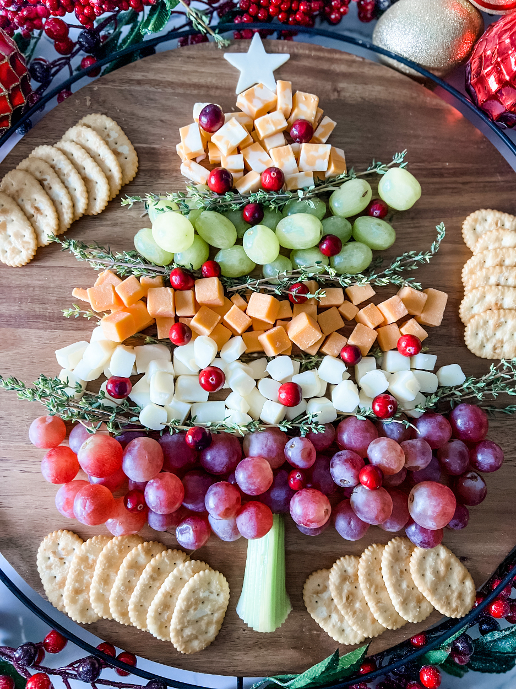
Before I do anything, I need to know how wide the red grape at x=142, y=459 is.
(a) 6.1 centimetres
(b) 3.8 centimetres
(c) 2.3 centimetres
c

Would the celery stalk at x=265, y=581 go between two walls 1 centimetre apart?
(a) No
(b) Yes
a

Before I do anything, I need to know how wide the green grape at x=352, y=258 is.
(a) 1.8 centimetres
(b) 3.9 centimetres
a

